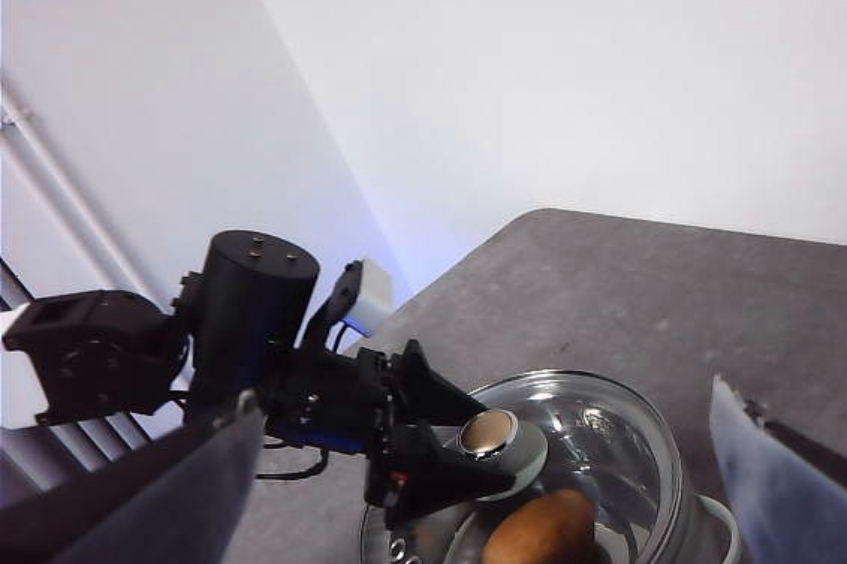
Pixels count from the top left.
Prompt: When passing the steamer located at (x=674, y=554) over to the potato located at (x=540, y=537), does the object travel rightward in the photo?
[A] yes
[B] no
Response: [B] no

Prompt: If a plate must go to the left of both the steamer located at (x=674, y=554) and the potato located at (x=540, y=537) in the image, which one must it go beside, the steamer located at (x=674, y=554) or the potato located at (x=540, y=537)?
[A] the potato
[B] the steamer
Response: [A] the potato

